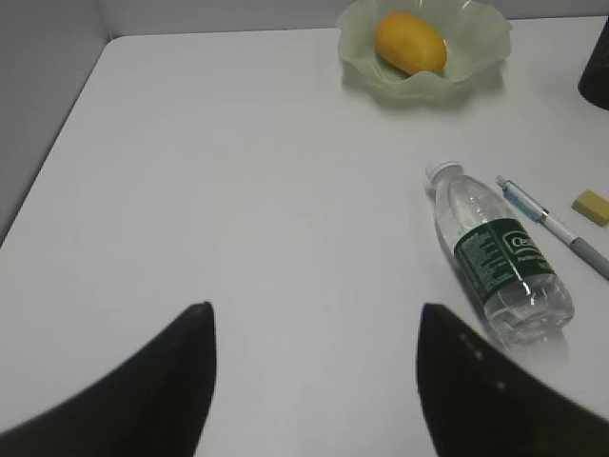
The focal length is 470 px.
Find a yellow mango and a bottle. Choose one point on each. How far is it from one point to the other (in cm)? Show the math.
Yellow mango: pixel (406, 42), depth ≈ 56.5 cm
Bottle: pixel (525, 300), depth ≈ 33.6 cm
Offset in the image plane ≈ 26.9 cm
Depth offset = 56.5 − 33.6 = 22.9 cm
Straight-line distance = √(offset in the image plane² + depth offset²) = √(26.9² + 22.9²) = 35.3 cm
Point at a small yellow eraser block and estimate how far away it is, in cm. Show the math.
Pixel: (591, 205)
Edge pixels: (588, 217), (601, 196)
Apparent span = √((601 − 588)² + (217 − 196)²) = 25 px
Actual span ≈ 2.4 cm
Depth = focal length × actual span ÷ apparent span = 470 × 2.4 ÷ 25 = 45.1 cm
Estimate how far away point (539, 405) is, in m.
0.075
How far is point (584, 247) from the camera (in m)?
0.408
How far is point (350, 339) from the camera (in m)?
0.371
